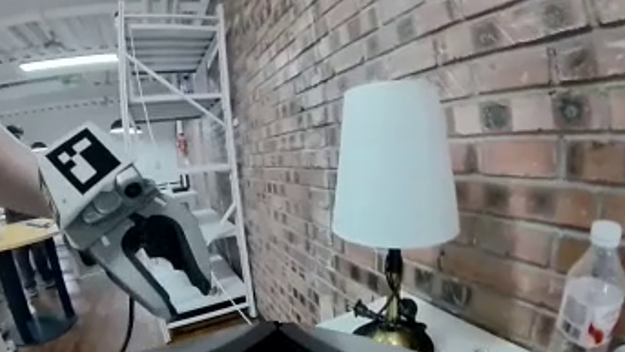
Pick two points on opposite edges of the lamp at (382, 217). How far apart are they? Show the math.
Actual size: about 15.6 cm
Edges: (334, 217), (458, 217)
Size in the image = 458 - 334 = 124 px
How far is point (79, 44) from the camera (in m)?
2.767
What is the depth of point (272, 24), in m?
1.083
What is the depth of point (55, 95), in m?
3.204
